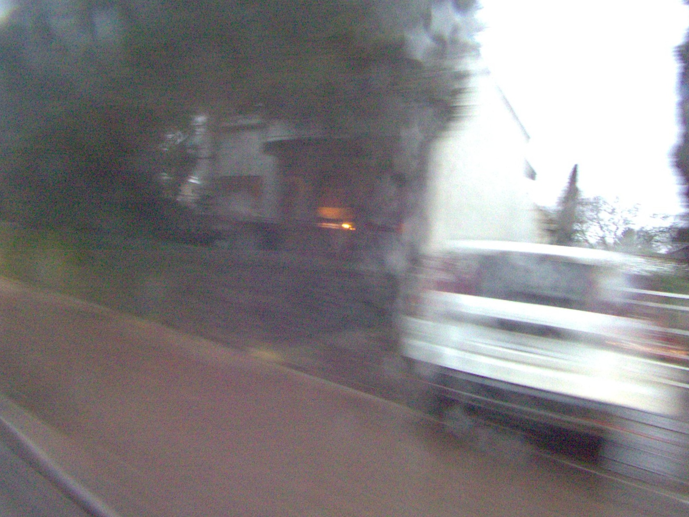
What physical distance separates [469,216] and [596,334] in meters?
8.84

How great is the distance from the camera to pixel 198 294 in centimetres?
587

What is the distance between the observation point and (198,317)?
578cm

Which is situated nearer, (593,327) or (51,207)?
(593,327)

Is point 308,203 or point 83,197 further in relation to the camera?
point 308,203

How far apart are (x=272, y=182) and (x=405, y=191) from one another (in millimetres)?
6833

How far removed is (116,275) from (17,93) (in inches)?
113

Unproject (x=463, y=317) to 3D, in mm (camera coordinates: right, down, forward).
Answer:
(945, 449, 3349)

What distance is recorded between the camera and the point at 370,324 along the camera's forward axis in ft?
24.6

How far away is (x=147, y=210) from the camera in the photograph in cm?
680

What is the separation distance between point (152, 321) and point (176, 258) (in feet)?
3.14

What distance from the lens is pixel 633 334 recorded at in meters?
2.90

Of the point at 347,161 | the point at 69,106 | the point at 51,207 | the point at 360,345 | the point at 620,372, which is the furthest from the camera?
the point at 51,207

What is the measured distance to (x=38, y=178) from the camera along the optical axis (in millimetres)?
8328

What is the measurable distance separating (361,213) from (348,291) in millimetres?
1706

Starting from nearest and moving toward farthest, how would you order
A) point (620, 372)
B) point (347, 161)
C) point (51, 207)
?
point (620, 372) → point (347, 161) → point (51, 207)

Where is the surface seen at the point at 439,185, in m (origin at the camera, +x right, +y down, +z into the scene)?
(2.13, -1.55, 9.47)

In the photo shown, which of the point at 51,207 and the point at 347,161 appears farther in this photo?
the point at 51,207

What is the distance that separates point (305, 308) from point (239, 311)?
0.94m

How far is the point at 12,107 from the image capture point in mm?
7272

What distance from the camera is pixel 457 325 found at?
133 inches

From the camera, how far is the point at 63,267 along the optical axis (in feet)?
26.2

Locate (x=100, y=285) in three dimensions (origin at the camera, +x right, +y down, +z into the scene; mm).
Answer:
(-4134, 444, 7287)
